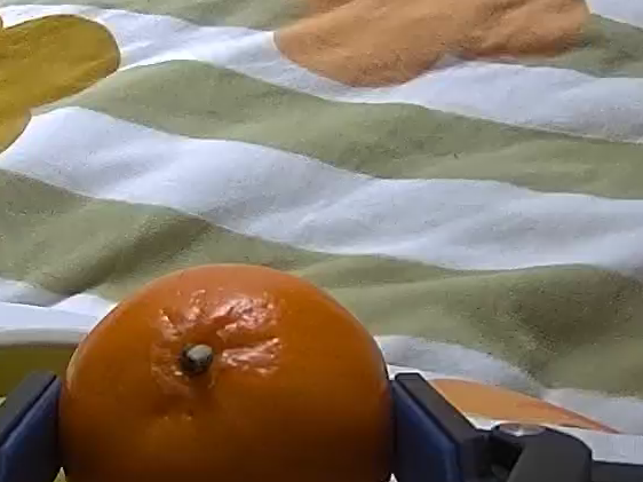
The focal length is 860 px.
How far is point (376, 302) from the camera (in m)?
0.463
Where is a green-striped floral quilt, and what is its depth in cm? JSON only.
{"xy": [560, 73], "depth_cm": 58.0}
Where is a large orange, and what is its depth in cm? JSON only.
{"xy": [229, 404], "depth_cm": 11.4}
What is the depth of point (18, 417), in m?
0.113
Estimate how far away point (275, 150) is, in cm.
56.6
